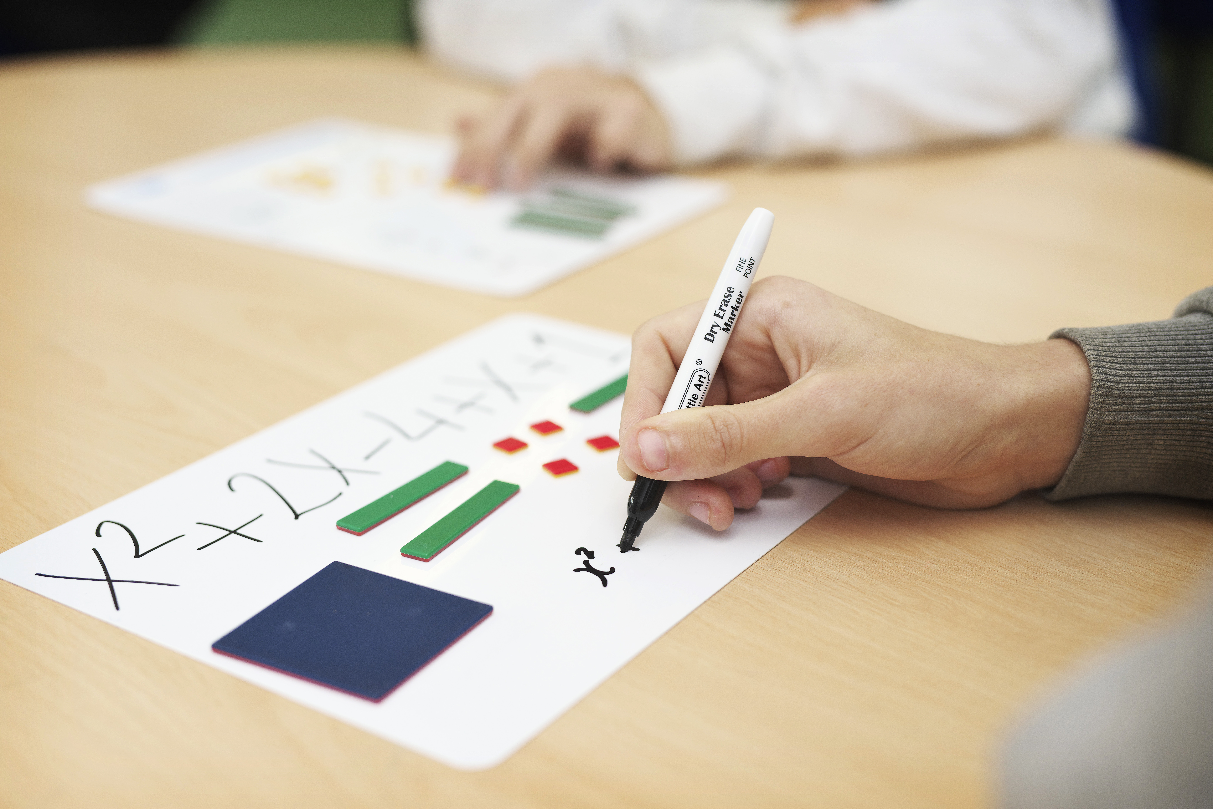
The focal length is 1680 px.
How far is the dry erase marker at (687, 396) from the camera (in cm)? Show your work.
Edges: (765, 209), (622, 552)
True span across the line of sight ≈ 12.9 cm
Span in the image = √((765 − 622)² + (552 − 209)²) = 372 px
Depth = focal length × true span / span in the image = 1680 × 12.9 / 372 = 58.3 cm
